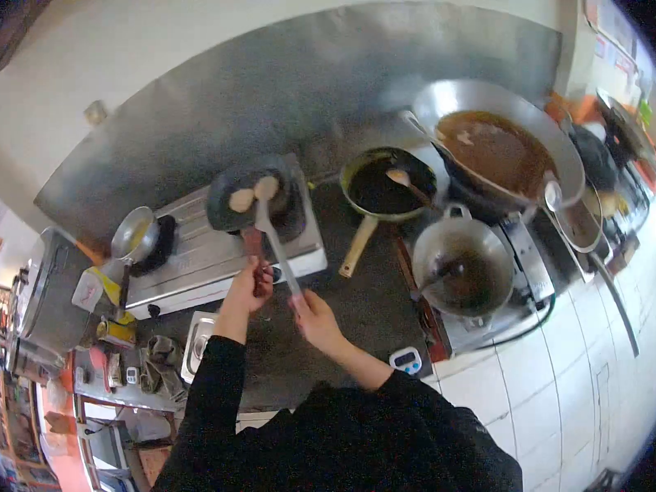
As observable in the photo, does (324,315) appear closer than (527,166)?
Yes

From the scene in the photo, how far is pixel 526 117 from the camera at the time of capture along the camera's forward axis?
0.645 metres

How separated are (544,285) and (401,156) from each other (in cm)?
58.1

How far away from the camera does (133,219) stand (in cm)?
65.5

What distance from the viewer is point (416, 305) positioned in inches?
21.73

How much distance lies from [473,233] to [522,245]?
161mm

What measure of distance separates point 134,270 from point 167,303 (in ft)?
0.567

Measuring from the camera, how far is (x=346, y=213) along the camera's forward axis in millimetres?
672

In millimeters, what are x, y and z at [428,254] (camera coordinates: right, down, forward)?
(239, 20, 570)

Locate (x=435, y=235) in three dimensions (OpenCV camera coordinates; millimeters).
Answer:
(264, -26, 581)

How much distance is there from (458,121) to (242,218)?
26.03 inches

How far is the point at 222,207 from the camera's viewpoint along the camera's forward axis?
610 millimetres

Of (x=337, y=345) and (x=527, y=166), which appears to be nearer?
(x=337, y=345)

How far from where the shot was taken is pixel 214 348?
35.6cm

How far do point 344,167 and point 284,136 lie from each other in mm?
215

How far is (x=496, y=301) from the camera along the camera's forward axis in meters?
0.523

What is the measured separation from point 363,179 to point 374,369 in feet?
1.772

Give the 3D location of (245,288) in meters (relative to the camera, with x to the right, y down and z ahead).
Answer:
(-0.149, 0.078, 0.437)

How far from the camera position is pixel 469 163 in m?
0.554

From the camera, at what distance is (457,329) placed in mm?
544
